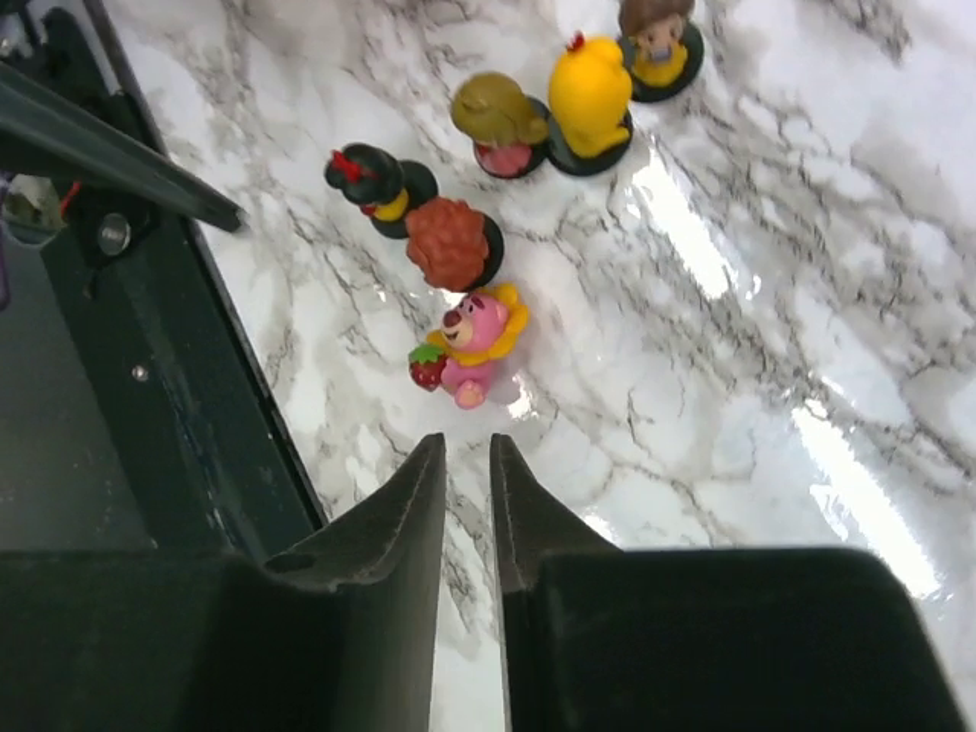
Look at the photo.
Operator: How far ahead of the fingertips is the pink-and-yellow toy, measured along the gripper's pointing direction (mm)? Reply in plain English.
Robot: 116 mm from the fingertips.
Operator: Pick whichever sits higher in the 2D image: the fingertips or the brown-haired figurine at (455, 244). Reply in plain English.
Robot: The brown-haired figurine at (455, 244) is higher in the 2D image.
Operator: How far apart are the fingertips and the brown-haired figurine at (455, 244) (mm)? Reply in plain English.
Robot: 156 mm.
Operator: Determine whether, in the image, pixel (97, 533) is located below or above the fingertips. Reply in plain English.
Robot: Pixel (97, 533) appears below the fingertips in the image.
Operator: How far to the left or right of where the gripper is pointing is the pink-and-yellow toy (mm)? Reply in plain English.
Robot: 9 mm left.
